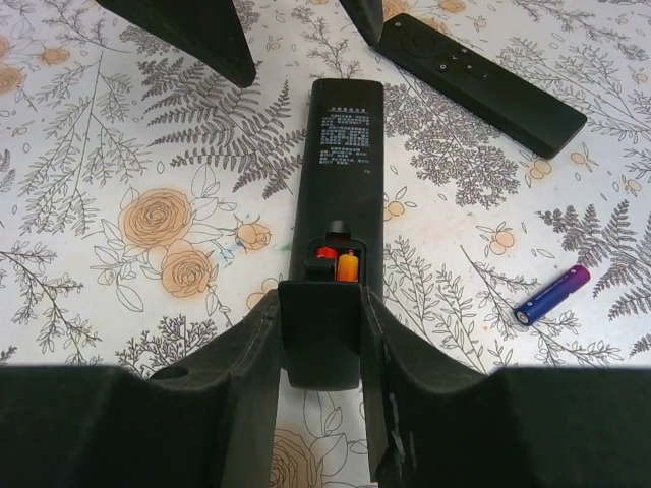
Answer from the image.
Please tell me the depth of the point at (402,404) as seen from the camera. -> About 0.073 m.
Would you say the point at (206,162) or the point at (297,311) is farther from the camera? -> The point at (206,162).
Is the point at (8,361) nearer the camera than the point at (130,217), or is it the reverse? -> The point at (8,361).
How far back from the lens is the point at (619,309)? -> About 0.196 m.
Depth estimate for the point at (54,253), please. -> About 0.214 m.
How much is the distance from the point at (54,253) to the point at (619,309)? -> About 0.295 m.
